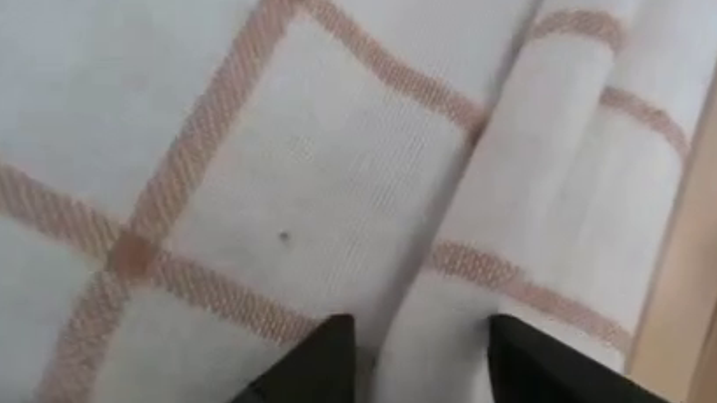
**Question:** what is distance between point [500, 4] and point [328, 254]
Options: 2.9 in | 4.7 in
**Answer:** 2.9 in

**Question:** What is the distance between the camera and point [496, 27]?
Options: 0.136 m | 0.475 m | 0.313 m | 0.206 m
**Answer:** 0.136 m

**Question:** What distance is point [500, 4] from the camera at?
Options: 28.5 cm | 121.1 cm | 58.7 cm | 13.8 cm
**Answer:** 13.8 cm

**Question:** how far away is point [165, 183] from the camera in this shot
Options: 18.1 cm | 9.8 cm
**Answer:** 9.8 cm

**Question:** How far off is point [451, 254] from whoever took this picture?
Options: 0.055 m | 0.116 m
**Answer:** 0.116 m

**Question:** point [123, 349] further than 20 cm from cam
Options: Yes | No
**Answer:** No

